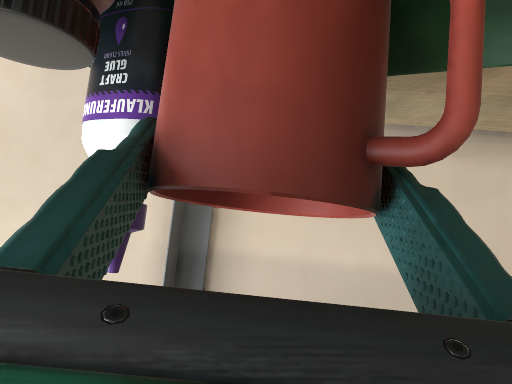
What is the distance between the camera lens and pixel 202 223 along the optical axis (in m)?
0.516

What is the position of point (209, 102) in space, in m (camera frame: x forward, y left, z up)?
(0.148, 0.016, 0.031)

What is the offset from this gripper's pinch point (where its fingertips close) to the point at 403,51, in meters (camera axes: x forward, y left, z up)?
(0.033, -0.078, 0.061)

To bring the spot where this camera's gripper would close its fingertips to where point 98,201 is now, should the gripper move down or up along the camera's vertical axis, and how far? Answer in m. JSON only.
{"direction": "down", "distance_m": 0.021}

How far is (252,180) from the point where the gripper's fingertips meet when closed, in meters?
0.070

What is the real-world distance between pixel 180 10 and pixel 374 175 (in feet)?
0.328

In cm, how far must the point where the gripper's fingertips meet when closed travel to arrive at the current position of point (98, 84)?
11.5

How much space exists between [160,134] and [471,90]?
0.110 meters

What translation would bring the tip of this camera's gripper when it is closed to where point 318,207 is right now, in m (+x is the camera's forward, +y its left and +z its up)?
(0.017, -0.028, -0.026)

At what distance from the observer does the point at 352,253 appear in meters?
0.493

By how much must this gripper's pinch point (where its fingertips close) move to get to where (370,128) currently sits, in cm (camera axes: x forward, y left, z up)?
(-4.9, -3.8, 0.5)

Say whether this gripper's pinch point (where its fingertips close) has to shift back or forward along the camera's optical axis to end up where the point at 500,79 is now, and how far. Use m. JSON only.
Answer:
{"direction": "forward", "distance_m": 0.140}

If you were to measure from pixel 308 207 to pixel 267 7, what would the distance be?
0.111 m

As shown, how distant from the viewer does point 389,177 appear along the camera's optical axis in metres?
0.174

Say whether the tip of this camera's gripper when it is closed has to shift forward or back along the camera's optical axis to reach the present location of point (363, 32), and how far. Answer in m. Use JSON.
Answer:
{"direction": "back", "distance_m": 0.050}

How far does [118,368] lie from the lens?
0.062 metres

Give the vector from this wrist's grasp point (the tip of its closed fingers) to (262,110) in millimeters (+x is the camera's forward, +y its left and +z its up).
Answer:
(-65, 2, 9)

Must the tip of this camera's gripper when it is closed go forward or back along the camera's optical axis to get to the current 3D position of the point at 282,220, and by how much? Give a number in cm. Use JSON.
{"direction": "forward", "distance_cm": 30.2}

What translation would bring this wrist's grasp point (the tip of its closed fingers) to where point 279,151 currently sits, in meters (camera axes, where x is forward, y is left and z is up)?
(-0.067, -0.003, -0.005)

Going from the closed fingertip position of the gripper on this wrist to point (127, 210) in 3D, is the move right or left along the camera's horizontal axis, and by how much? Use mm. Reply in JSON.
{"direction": "left", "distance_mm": 50}
